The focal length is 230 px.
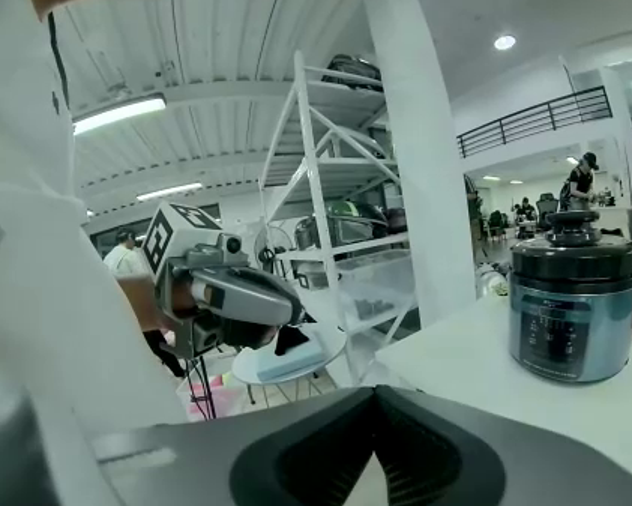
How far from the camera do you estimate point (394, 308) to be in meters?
1.23

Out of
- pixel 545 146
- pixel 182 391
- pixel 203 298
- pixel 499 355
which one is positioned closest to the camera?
pixel 203 298

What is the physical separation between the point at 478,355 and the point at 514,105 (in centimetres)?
716.8

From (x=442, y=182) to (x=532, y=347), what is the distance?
91.2cm

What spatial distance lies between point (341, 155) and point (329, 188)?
449 mm

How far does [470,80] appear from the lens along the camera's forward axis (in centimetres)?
449.2

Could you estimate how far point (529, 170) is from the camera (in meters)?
4.61

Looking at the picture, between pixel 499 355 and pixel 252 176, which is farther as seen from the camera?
pixel 252 176

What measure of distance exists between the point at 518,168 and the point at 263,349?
25.274ft

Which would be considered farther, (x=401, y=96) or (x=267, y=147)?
(x=267, y=147)

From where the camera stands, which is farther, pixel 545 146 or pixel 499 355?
pixel 545 146

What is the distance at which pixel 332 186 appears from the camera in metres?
1.62

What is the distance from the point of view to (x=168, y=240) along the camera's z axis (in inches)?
8.33

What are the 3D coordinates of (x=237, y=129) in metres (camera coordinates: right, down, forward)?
(-1.210, -1.807, 3.278)

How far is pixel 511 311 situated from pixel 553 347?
115 mm

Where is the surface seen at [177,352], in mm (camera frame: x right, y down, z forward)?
(-163, 106, 239)

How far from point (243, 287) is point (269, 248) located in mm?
2724

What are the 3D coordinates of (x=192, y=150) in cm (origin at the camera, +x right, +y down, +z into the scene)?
(-204.0, -164.6, 356.2)

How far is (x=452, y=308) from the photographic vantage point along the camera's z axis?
974 millimetres

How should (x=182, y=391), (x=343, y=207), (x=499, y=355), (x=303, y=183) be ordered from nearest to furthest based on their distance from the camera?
1. (x=499, y=355)
2. (x=343, y=207)
3. (x=303, y=183)
4. (x=182, y=391)

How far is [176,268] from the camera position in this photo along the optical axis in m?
0.21

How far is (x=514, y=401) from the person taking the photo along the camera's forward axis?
0.23 m

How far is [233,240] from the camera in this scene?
26.8 cm
